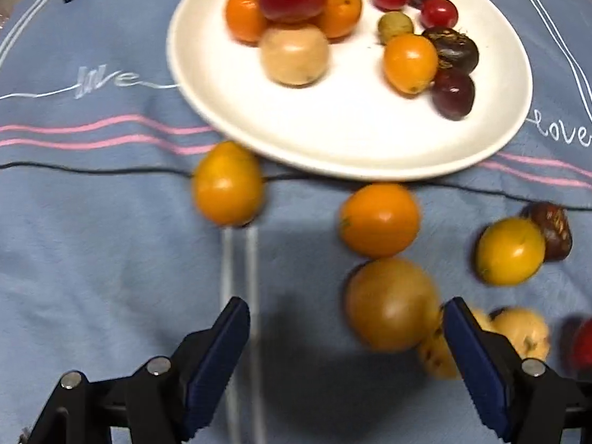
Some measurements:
Quick check: is the brownish-yellow round fruit at column 391, row 299 less than 10 centimetres wide?
Yes.
Which lateral direction should the brownish-yellow round fruit at column 391, row 299 be displaced in so that it is horizontally centred in the frame, the camera remaining stationary?
Left.
Considering only the image's vertical axis, to reach the white plate at column 346, row 125, which way does the brownish-yellow round fruit at column 391, row 299 need to move?
Up.
